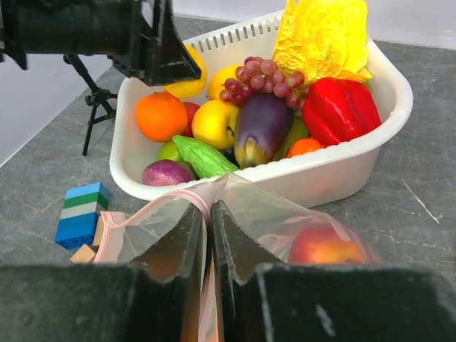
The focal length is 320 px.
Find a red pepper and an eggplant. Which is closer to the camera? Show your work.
Red pepper: at (341, 116), depth ≈ 33.9 cm
Eggplant: at (266, 116), depth ≈ 39.8 cm
Comparison: 33.9 < 39.8
Answer: red pepper
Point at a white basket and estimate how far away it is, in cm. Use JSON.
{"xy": [321, 176], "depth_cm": 34.9}
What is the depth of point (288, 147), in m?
0.419
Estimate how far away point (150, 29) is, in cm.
33.9
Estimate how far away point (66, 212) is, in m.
0.513
